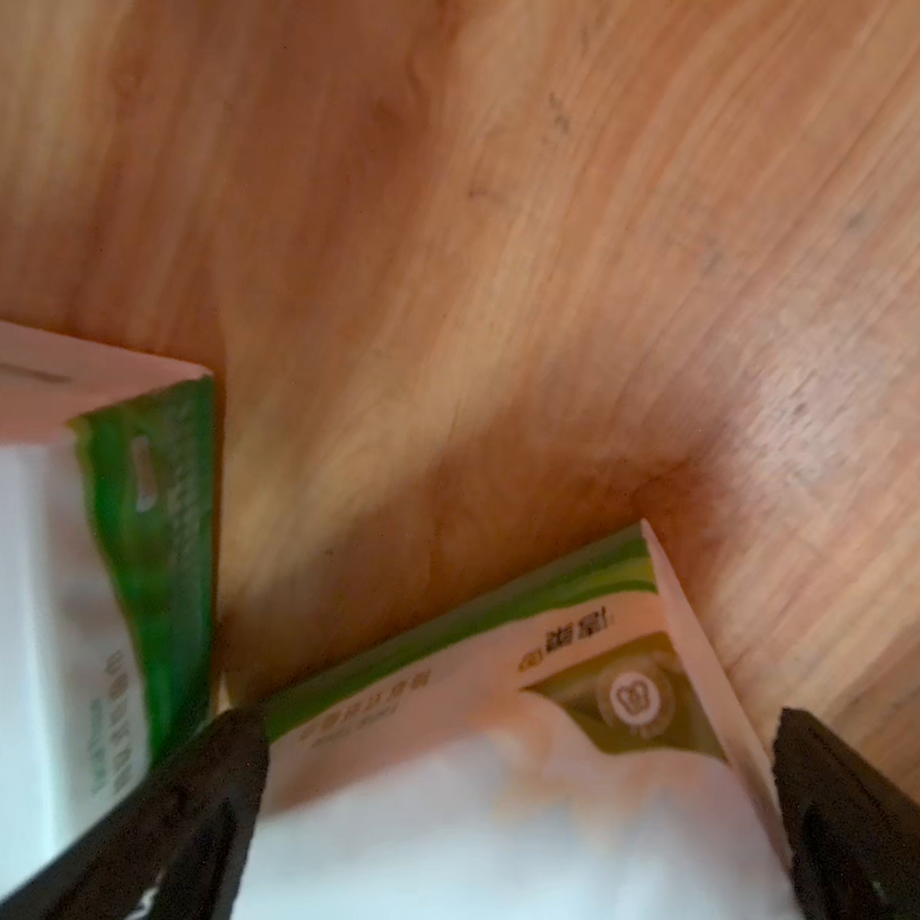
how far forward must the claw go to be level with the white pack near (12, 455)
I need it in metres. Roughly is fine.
Approx. 0.01 m.
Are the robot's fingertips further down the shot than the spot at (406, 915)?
No.
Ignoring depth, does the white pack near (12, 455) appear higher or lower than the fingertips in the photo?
The white pack near (12, 455) is higher in the photo.
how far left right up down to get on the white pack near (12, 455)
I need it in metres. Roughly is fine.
Move 0.08 m to the left and 0.05 m up to align with the white pack near (12, 455).
